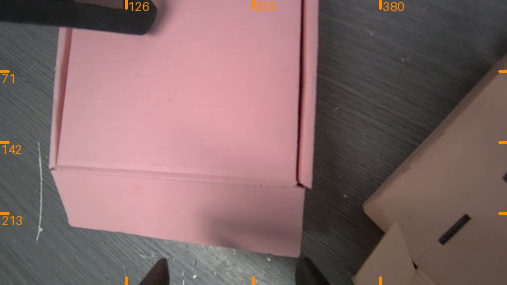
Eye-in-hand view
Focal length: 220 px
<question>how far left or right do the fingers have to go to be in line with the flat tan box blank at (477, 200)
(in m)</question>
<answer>0.135 metres to the right</answer>
